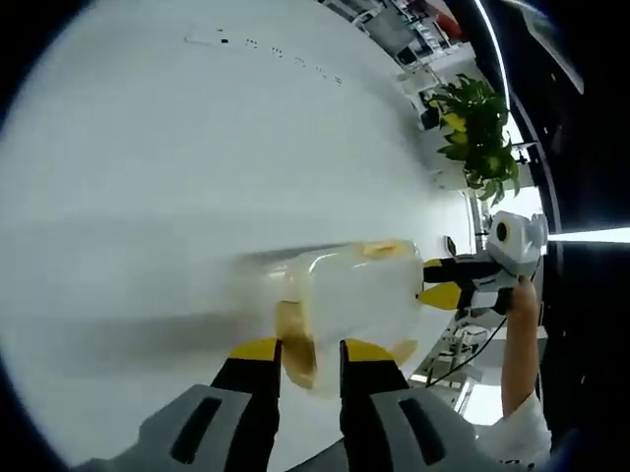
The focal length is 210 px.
Of the surface at [337, 67] and the surface at [152, 168], the shallower in depth is the surface at [152, 168].
The distance from the surface at [230, 223] to the surface at [418, 392] is 0.168 m.
The straight-line distance between the surface at [377, 223] and the surface at [152, 168] is 0.286 m.
